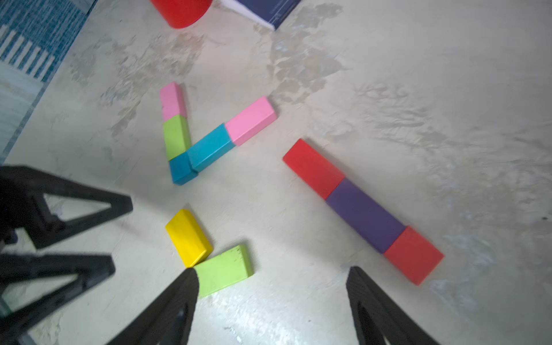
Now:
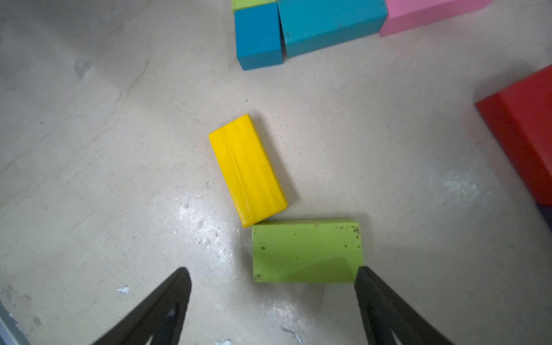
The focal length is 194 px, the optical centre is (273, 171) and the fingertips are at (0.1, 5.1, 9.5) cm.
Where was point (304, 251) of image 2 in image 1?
[217, 271]
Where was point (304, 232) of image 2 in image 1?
[216, 260]
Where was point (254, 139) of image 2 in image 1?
[185, 220]
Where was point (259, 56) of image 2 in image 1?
[184, 177]
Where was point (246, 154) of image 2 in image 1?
[183, 229]
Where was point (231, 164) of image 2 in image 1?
[176, 237]
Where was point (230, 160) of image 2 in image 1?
[175, 235]
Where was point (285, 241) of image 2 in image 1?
[207, 268]
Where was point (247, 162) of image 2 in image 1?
[184, 233]
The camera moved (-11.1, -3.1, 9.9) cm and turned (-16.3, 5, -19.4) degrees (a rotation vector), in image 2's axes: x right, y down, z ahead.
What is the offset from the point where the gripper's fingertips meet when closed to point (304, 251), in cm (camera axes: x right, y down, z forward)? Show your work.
In image 1: (217, 271)
Lens distortion: small
Without the rotation = (217, 271) rotated by (16.3, -5, 19.4) degrees = (184, 187)
Shift in x = 184 - 304 = -120 px
Pixels from centre = 184 - 273 = -89 px
Depth = (focal length × move right - pixels from centre × move ahead) / shift = (194 × (-11.1) - (-89) × 9.9) / (-120) = (-2153.4 - (-881.1)) / (-120) = -1272.3 / (-120) = 10.6 cm
Right of the camera ≈ 1.7 cm
Down from the camera ≈ 4.1 cm
Offset = (right, down, depth) - fingertips = (1.7, 4.1, 10.6) - (0.1, 5.1, 9.5) = (1.6, -1.0, 1.1) cm
Would the fingertips close on that exact spot? maybe
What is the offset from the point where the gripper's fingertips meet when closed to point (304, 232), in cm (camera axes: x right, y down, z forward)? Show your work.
In image 1: (216, 260)
Lens distortion: small
Without the rotation = (216, 260) rotated by (16.3, -5, 19.4) degrees = (185, 177)
Shift in x = 185 - 304 = -119 px
Pixels from centre = 185 - 273 = -88 px
Depth = (focal length × move right - pixels from centre × move ahead) / shift = (194 × (-11.1) - (-88) × 9.9) / (-119) = (-2153.4 - (-871.2)) / (-119) = -1282.2 / (-119) = 10.8 cm
Right of the camera ≈ 1.7 cm
Down from the camera ≈ 3.2 cm
Offset = (right, down, depth) - fingertips = (1.7, 3.2, 10.8) - (0.1, 5.1, 9.5) = (1.6, -1.9, 1.3) cm
Would the fingertips close on that exact spot? no
